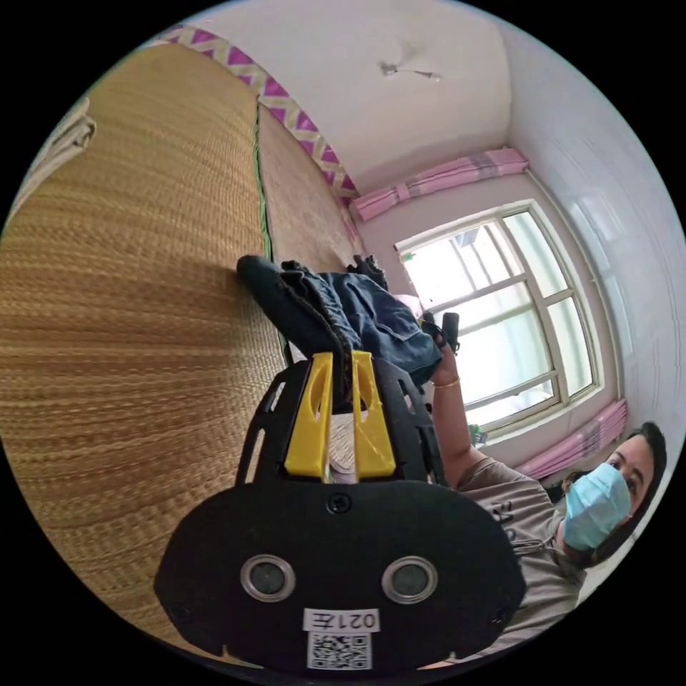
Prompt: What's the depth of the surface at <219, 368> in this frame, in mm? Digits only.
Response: 196

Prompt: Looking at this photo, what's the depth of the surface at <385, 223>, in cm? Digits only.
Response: 184.3

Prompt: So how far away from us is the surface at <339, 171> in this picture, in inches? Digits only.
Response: 59.8

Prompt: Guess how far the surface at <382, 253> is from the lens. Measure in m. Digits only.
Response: 1.874

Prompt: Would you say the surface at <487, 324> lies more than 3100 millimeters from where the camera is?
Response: no

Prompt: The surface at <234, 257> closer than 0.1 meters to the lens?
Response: no

